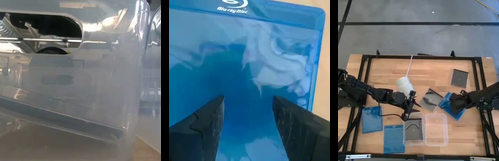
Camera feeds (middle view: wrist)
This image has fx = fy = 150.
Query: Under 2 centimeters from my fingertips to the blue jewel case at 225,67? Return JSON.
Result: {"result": false}
